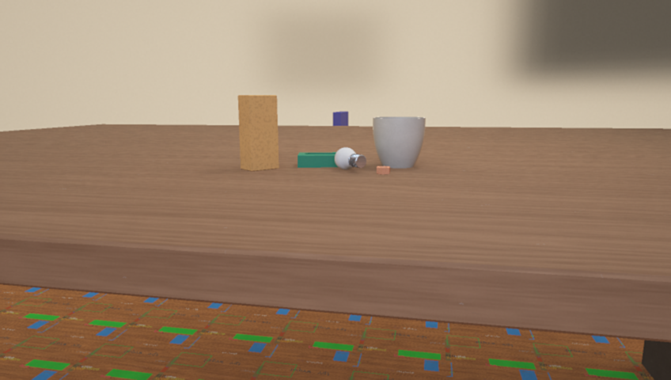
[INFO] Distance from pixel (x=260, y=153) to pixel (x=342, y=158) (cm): 8.7
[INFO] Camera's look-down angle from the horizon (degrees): 11
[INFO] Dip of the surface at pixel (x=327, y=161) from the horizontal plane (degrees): 90
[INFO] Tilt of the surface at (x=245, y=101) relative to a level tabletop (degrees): 90
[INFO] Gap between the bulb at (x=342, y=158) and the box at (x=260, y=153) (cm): 6.2
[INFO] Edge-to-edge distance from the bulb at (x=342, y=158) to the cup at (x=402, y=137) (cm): 2.9
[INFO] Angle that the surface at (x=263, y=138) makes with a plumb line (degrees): 0
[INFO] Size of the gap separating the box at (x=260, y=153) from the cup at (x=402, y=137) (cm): 10.5
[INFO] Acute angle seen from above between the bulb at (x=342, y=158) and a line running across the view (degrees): 58
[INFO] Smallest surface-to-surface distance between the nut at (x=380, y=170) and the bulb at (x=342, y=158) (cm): 1.2
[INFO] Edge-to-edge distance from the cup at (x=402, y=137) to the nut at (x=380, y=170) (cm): 3.0
